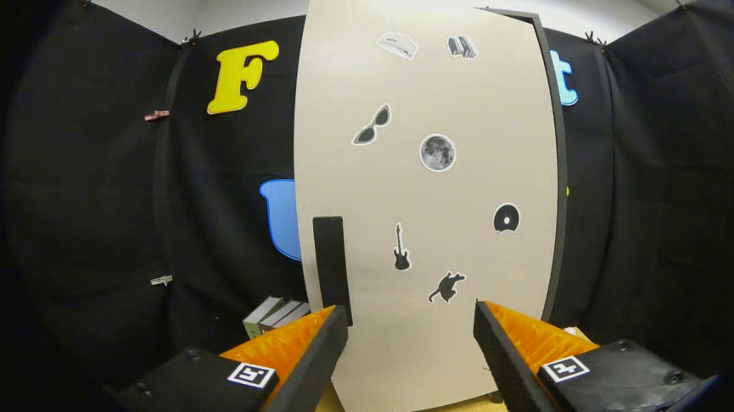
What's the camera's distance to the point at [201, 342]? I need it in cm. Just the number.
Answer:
87.6
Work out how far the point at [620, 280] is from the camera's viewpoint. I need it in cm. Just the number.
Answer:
71.7
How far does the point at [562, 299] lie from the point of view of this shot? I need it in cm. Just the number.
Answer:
85.1
